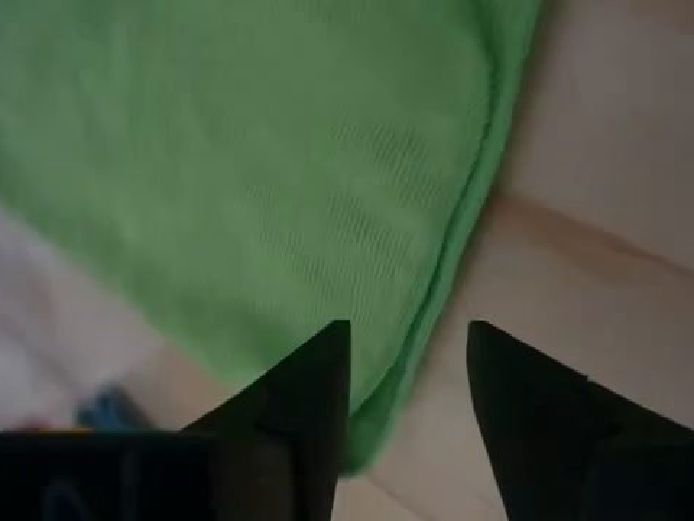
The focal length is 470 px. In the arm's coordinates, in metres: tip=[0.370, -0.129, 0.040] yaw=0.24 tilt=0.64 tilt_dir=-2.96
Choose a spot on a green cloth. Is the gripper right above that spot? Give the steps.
Green cloth: at (243, 145)
Where the gripper would land: (490, 294)
Error right in the picture ~ -0.096 m
Error up in the picture ~ 0.041 m
Picture right, in the arm's axes = (cos(yaw), sin(yaw)) = (cos(0.24), sin(0.24)) = (0.971, 0.238)
Picture up, in the arm's axes = (-sin(yaw), cos(yaw)) = (-0.238, 0.971)
Move = error right * picture right + error up * picture up = -0.096 * (0.971, 0.238) + 0.041 * (-0.238, 0.971) = (-0.103, 0.017) m
Goal = tip + move = (0.370, -0.129) + (-0.103, 0.017) = (0.267, -0.112) m
Length of the move = sqrt((-0.103)**2 + 0.017**2) = 0.104 m
Lined up (within 0.02 m)? 0.104 >= 0.02, so no
